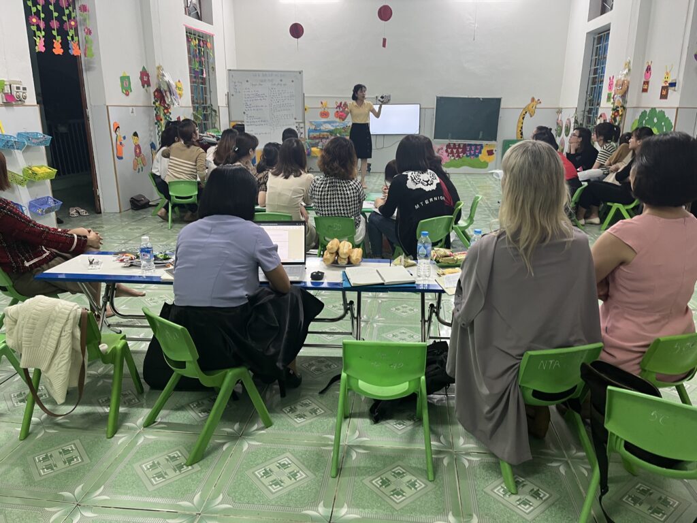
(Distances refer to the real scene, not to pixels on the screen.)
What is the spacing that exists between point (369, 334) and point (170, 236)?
11.5 ft

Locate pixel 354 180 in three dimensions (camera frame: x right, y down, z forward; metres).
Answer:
(0.05, -0.67, 4.32)

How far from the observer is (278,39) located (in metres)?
11.1

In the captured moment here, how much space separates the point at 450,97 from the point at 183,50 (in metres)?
5.51

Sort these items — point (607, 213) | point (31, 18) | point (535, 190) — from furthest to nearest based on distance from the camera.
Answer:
point (607, 213)
point (31, 18)
point (535, 190)

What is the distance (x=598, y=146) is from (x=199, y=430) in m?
7.56

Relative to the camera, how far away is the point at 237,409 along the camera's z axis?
9.01 ft

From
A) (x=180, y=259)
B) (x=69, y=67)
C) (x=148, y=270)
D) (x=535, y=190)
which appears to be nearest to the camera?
(x=535, y=190)

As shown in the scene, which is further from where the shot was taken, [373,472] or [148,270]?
[148,270]

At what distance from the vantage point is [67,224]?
6805 millimetres

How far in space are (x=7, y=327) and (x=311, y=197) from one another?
253 centimetres

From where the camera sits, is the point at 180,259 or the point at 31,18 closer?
the point at 180,259

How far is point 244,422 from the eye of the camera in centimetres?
263

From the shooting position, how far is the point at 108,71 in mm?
7016

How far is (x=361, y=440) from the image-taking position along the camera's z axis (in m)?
2.49

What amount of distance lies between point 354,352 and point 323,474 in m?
0.57

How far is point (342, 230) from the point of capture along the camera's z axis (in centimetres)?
405

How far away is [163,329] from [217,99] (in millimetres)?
9193

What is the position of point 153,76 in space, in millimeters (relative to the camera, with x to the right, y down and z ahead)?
(-2978, -2822, 7977)

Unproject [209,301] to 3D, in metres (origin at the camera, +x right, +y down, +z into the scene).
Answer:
(-0.64, 0.18, 2.39)

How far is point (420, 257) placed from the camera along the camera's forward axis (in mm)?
3143

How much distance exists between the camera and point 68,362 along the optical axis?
228 centimetres

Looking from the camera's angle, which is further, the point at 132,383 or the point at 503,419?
the point at 132,383
